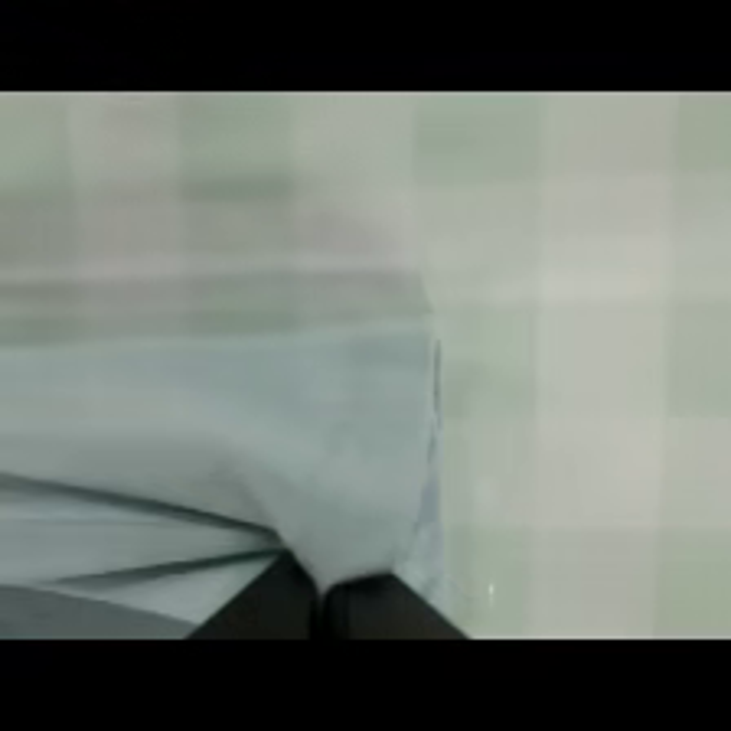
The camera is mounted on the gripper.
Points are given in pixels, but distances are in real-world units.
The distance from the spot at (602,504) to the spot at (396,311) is 9.3 cm.
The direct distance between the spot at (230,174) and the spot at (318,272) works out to 4.5 cm.
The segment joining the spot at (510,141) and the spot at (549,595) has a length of 15.0 cm.
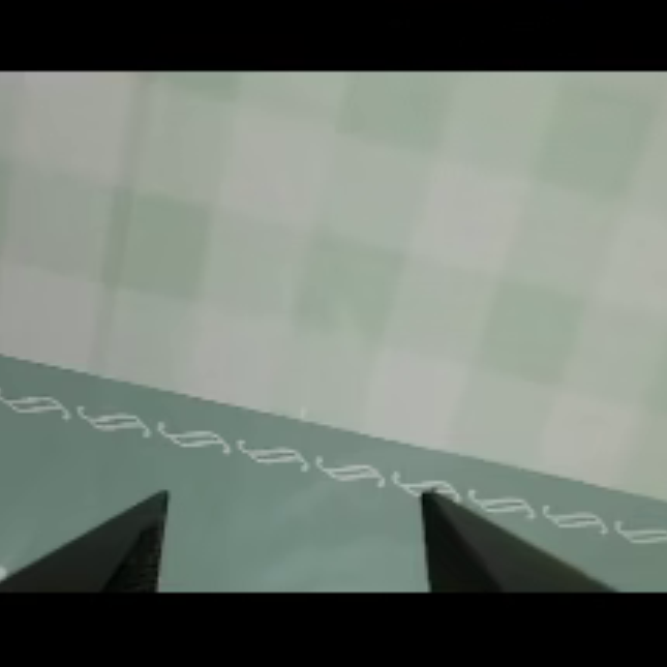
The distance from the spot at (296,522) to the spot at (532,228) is 16.3 cm.
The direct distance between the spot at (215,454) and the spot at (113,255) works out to 9.6 cm.
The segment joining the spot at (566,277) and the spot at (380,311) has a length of 7.8 cm.
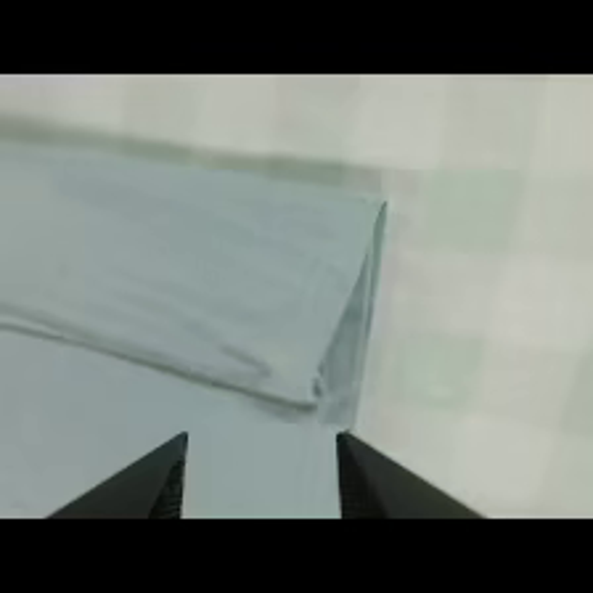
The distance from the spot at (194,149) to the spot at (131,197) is 4.2 cm.
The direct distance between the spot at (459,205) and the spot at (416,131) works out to 3.9 cm.
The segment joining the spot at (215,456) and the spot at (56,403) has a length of 9.7 cm.
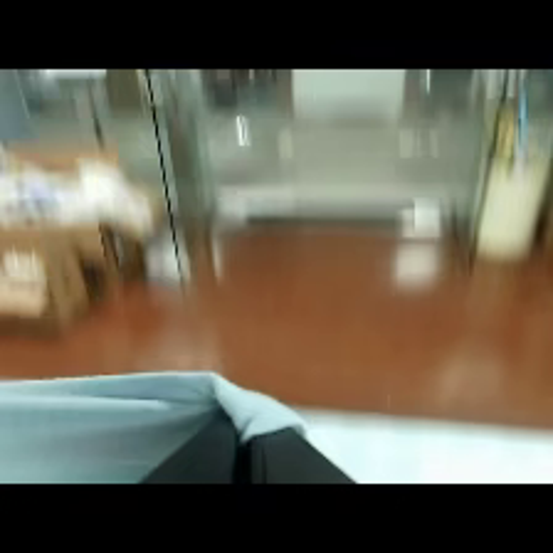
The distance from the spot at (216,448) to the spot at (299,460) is 2.3 cm.
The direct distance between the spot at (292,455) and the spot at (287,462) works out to 0.5 cm.
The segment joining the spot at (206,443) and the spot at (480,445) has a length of 81.5 cm.
